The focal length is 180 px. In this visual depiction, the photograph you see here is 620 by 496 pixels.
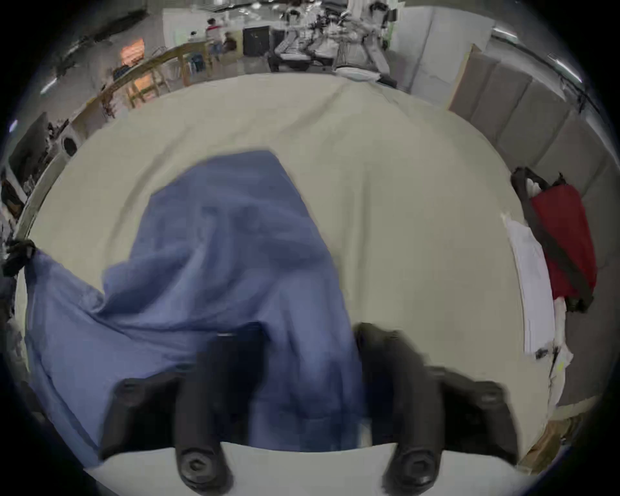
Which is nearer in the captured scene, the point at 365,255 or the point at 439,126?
the point at 365,255

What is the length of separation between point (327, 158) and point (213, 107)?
0.27m

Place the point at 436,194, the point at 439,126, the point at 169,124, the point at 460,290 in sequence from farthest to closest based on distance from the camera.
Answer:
1. the point at 439,126
2. the point at 169,124
3. the point at 436,194
4. the point at 460,290

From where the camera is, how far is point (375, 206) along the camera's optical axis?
0.476ft

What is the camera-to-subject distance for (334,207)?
14.1 centimetres

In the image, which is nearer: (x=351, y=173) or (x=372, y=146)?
(x=351, y=173)

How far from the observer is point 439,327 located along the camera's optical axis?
10.4 cm

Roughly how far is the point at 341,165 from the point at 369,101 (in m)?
0.26

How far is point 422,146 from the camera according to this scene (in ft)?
0.68

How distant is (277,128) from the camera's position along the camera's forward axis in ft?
0.64

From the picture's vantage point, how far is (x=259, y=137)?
18.3 cm

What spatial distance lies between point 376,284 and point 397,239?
0.136ft

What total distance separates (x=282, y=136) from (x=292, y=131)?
18 mm

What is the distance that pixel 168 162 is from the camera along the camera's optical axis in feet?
0.54

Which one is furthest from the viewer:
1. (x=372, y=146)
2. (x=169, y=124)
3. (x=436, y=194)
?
(x=169, y=124)

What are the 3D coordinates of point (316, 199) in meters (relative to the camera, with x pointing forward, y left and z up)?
(0.144, -0.005, 0.039)

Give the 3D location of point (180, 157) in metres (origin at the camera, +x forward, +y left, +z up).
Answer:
(0.166, 0.156, 0.109)

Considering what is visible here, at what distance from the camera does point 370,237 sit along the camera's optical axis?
131 millimetres

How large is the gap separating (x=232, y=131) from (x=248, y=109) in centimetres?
7.9

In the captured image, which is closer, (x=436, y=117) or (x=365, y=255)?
(x=365, y=255)

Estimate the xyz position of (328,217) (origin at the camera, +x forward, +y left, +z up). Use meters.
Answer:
(0.137, -0.014, 0.023)

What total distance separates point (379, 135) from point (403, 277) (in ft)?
0.64

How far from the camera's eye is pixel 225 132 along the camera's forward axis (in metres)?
0.19
